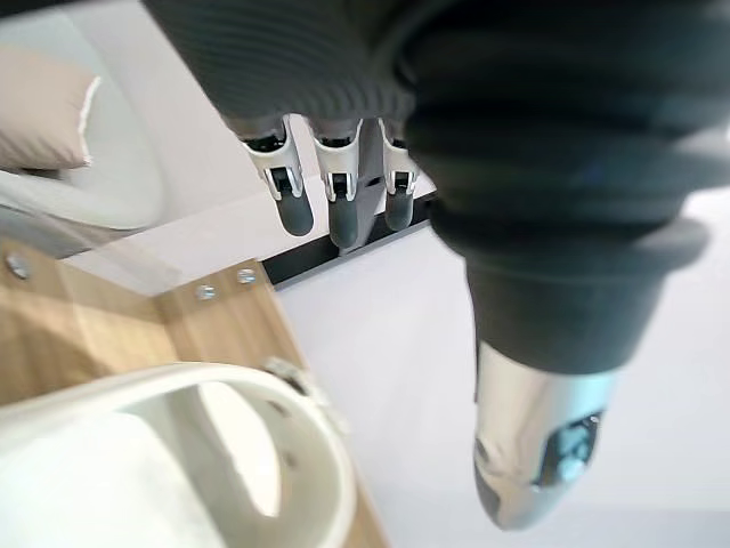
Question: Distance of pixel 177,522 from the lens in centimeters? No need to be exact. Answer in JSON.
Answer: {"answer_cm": 11}

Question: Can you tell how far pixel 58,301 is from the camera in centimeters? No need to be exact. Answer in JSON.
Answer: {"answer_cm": 13}

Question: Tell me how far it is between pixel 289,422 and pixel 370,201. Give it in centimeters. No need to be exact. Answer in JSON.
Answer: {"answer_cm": 11}

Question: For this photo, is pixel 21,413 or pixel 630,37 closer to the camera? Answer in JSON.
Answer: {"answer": "pixel 630,37"}

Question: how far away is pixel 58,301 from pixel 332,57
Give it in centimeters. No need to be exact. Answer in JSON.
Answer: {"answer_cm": 14}

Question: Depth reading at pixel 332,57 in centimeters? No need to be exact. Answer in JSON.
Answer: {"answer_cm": 6}

